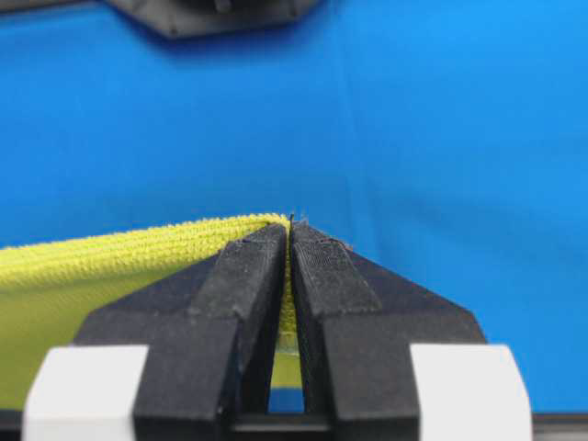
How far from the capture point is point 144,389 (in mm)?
66

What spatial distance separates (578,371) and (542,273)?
0.04 metres

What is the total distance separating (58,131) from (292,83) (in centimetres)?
12.1

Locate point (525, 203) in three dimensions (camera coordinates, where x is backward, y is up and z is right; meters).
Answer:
(-0.256, 0.006, 0.106)

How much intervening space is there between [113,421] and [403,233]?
205 millimetres

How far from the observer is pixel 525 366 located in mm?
225

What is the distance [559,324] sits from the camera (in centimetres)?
23.1

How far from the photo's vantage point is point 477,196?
25.9 centimetres

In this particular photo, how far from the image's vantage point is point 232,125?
287 millimetres

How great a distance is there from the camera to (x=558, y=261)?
9.57 inches

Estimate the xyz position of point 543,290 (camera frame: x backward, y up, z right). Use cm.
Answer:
(-23.8, -3.0, 10.6)

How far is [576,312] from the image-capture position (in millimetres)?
233

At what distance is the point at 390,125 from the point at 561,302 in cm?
10.9

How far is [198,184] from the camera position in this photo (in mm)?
274

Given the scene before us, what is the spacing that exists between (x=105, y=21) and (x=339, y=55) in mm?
133

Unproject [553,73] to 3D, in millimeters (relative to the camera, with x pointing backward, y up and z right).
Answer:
(-286, 71, 133)

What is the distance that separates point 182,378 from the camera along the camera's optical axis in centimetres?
6.7

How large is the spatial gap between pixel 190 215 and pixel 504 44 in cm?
18.0
